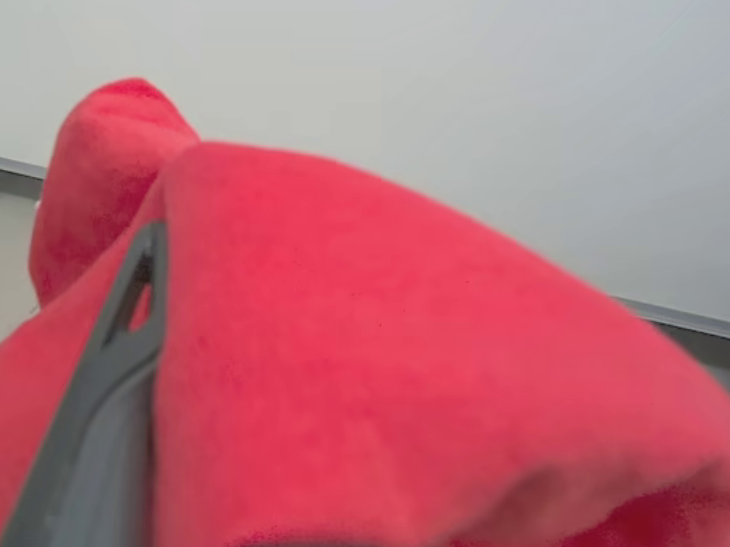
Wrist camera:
In camera coordinates, pixel <612, 113> has a depth of 24.9 in.
In this image, the depth of pixel <345, 47> is roughly 24.9 in.
The z-distance from the camera to pixel <611, 269> is 29.1 in.
The camera is separated from pixel <706, 196> by 26.2 in.
As for pixel <698, 61> and pixel <633, 194>, the farther away is pixel <633, 194>.
Pixel <612, 113> and pixel <345, 47> are 9.2 in apart.
